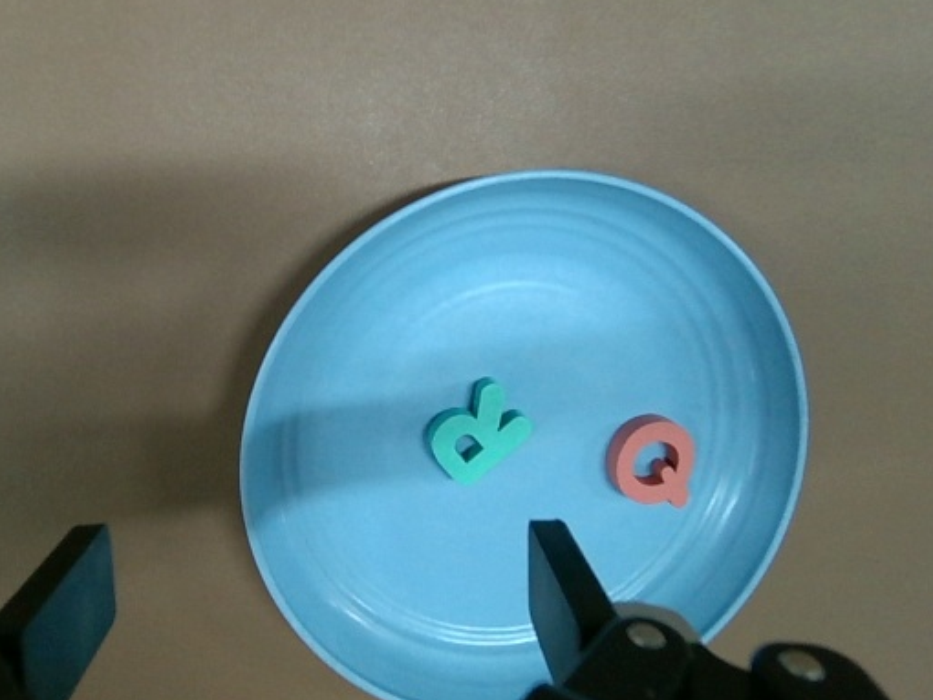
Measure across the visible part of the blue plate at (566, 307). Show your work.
True span ≈ 19.4 cm
Edges: (245, 528), (794, 340)
Apparent span = √((794 − 245)² + (528 − 340)²) = 580 px
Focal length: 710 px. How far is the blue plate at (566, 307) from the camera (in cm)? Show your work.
Depth = focal length × true span ÷ apparent span = 710 × 19.4 ÷ 580 = 23.7 cm
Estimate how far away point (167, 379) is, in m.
0.243
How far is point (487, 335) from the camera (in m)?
0.249
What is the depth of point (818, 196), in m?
0.261
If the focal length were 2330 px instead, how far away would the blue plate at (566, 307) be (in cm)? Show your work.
Depth = focal length × true span ÷ apparent span = 2330 × 19.4 ÷ 580 = 77.9 cm
